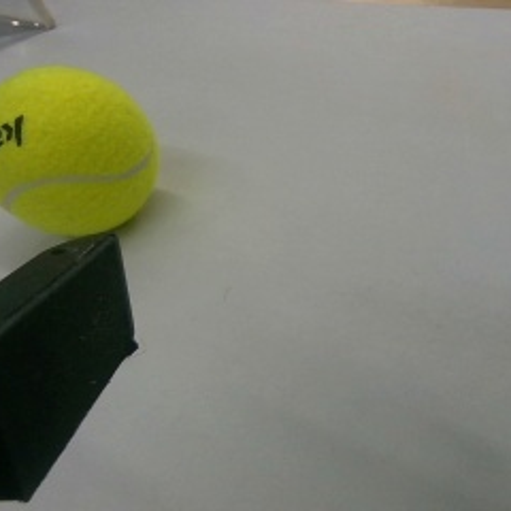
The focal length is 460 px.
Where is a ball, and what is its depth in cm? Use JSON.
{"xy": [64, 150], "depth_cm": 16.1}
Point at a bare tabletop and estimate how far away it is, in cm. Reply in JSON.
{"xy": [407, 160], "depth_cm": 22.3}
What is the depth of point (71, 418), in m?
0.068
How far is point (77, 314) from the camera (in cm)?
7.1
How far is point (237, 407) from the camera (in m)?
0.138
